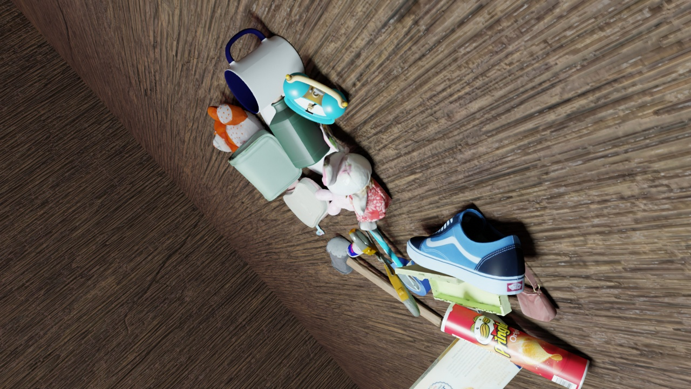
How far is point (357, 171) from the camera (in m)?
0.78
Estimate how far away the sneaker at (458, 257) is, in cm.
71.7
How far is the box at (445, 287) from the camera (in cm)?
82.2
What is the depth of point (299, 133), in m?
0.81
